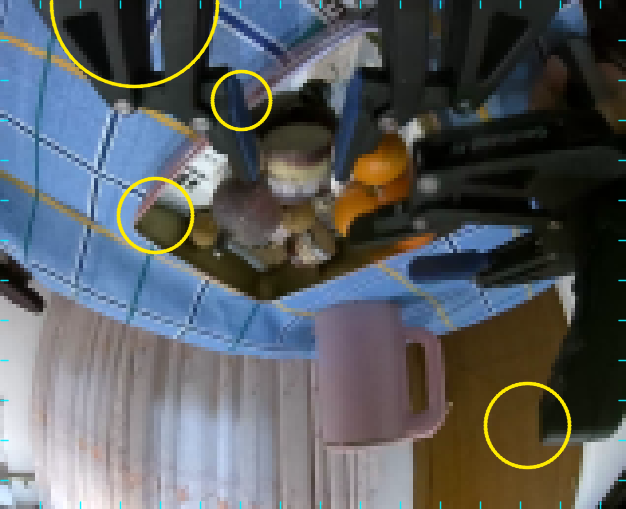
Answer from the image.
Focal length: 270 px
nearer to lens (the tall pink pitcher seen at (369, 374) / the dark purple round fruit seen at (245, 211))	the dark purple round fruit
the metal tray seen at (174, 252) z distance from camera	18.7cm
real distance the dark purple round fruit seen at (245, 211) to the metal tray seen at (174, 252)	7.8cm
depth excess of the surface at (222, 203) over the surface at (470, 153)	8.8cm
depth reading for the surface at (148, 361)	102.4cm
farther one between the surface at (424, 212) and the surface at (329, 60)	the surface at (329, 60)
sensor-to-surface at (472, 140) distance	6.9cm
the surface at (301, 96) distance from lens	13.4cm
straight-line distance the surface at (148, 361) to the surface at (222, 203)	125.7cm
